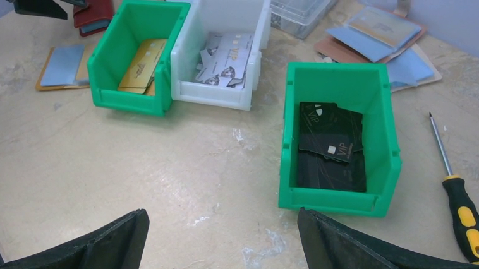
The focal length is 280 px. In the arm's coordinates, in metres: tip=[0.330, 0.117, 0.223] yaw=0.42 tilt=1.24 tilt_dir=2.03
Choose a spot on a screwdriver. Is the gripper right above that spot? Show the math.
Screwdriver: pixel (472, 232)
Spot straight below the gripper: (245, 246)
Gap right in the picture ≈ 0.245 m
Gap up in the picture ≈ 0.008 m
Picture right, in the arm's axes = (cos(yaw), sin(yaw)) = (cos(0.42), sin(0.42)) = (0.913, 0.408)
Picture up, in the arm's axes = (-sin(yaw), cos(yaw)) = (-0.408, 0.913)
Move = gap right × picture right + gap up × picture up = 0.245 × (0.913, 0.408) + 0.008 × (-0.408, 0.913) = (0.220, 0.107) m
Target = tip + move = (0.330, 0.117) + (0.220, 0.107) = (0.550, 0.224) m
Length of the move = √(0.220² + 0.107²) = 0.245 m
Lined up (within 0.02 m)? 0.245 ≥ 0.02, so no
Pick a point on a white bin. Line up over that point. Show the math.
White bin: pixel (222, 16)
Spot straight below the gripper: (245, 246)
Gap right in the picture ≈ -0.026 m
Gap up in the picture ≈ 0.363 m
Picture right, in the arm's axes = (cos(yaw), sin(yaw)) = (cos(0.42), sin(0.42)) = (0.913, 0.408)
Picture up, in the arm's axes = (-sin(yaw), cos(yaw)) = (-0.408, 0.913)
Move = gap right × picture right + gap up × picture up = -0.026 × (0.913, 0.408) + 0.363 × (-0.408, 0.913) = (-0.172, 0.321) m
Target = tip + move = (0.330, 0.117) + (-0.172, 0.321) = (0.158, 0.438) m
Length of the move = √((-0.172)² + 0.321²) = 0.364 m
Already lined up (within 0.02 m)? 0.364 ≥ 0.02, so no
